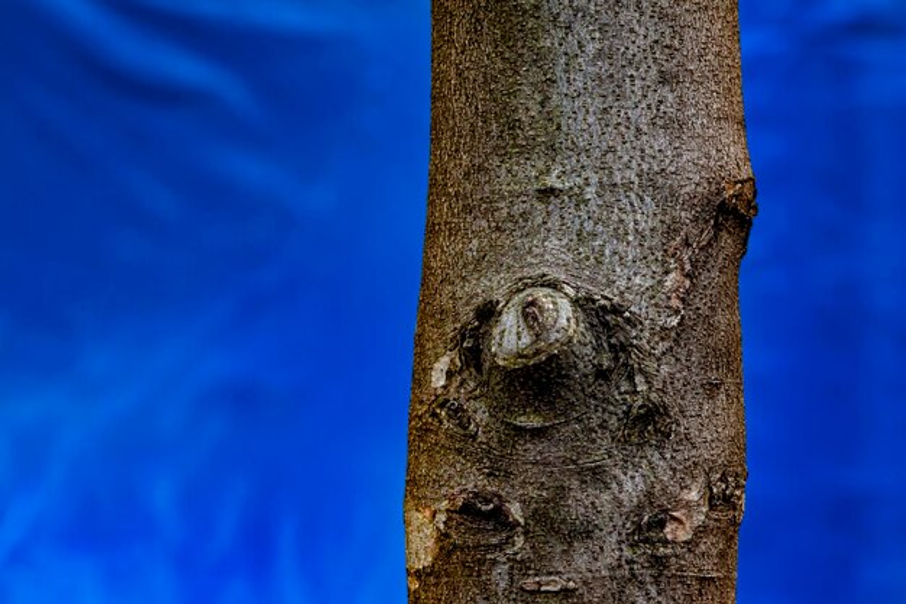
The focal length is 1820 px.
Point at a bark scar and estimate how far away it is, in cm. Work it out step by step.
Position in the image: (549, 584)
Edge pixels: (520, 584), (578, 585)
Apparent size = √((578 − 520)² + (585 − 584)²) = 58 px
True size ≈ 2.7 cm
Distance = focal length × true size / apparent size = 1820 × 2.7 / 58 = 84.7 cm
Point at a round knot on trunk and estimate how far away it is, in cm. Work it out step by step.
Position in the image: (531, 328)
Edge pixels: (494, 358), (569, 299)
Apparent size = √((569 − 494)² + (358 − 299)²) = 95 px
True size ≈ 4.4 cm
Distance = focal length × true size / apparent size = 1820 × 4.4 / 95 = 84.3 cm
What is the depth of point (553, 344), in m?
0.837
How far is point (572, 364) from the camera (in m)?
0.839
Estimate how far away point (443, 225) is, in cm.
90.3
